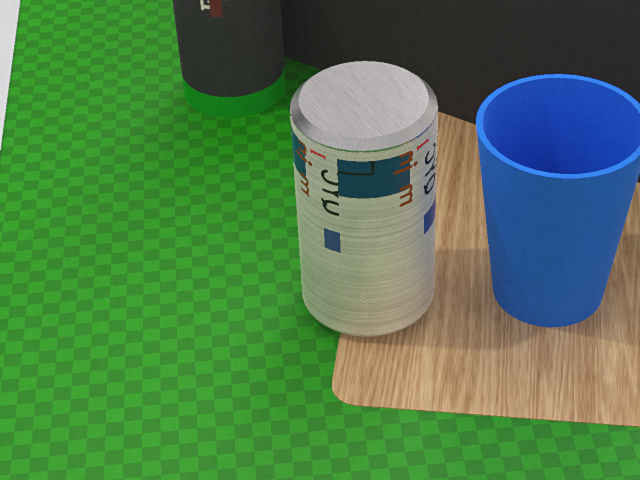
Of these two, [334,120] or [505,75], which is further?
[505,75]

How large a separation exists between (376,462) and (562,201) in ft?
0.467

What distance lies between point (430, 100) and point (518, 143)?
0.075 metres

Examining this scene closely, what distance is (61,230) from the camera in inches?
29.75

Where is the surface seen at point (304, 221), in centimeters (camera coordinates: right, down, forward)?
(-0.7, -0.9, 65.3)

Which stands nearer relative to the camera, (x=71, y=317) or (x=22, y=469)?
(x=22, y=469)

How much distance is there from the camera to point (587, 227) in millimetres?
634

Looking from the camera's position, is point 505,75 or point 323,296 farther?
point 505,75

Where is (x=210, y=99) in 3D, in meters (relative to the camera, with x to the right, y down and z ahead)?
(-0.064, -0.082, 0.820)

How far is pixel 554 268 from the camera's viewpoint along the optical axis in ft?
2.143

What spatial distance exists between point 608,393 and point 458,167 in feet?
0.590

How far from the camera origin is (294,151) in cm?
63.5

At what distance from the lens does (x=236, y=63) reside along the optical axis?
2.626 feet

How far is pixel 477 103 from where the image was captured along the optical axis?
80.0 centimetres

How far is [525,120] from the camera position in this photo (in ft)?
2.217

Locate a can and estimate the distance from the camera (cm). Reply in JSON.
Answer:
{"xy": [366, 196], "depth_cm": 62.1}

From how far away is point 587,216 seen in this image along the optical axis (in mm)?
628
